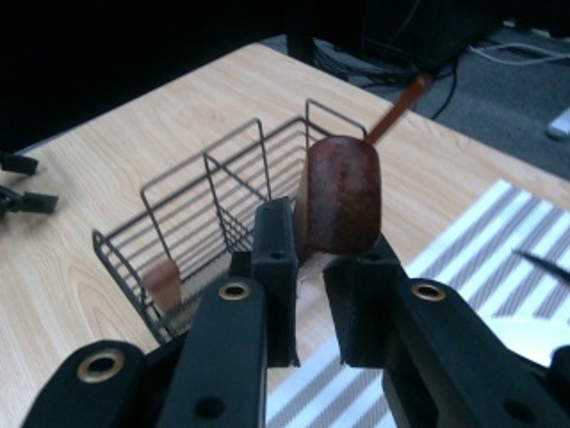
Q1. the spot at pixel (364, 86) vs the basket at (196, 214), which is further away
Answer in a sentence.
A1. Given the spot at pixel (364, 86) and the basket at (196, 214), the farther one from the lens is the spot at pixel (364, 86).

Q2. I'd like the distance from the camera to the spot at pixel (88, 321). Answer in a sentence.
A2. The spot at pixel (88, 321) has a depth from the camera of 14.5 inches.

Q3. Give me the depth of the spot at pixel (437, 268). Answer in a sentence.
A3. In this image, the depth of the spot at pixel (437, 268) is roughly 15.1 inches.

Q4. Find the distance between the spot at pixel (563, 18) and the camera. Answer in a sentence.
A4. Measured from the camera, the spot at pixel (563, 18) is 71.9 inches away.

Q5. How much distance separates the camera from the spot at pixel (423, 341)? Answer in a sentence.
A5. The scene depth at the spot at pixel (423, 341) is 2.4 inches.

